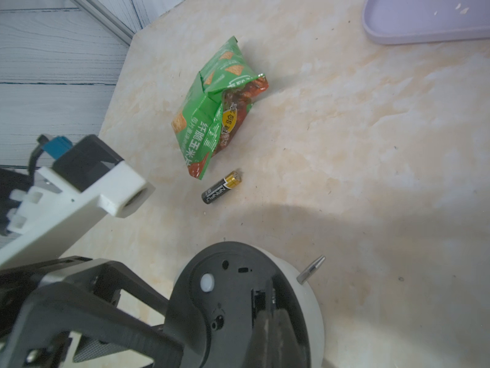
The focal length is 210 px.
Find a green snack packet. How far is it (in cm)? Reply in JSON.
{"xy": [218, 105], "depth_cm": 19.6}
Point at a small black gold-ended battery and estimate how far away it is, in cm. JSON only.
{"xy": [221, 190], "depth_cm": 22.1}
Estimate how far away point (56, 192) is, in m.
0.129
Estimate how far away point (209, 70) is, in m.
0.219
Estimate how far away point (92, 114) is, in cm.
52.5
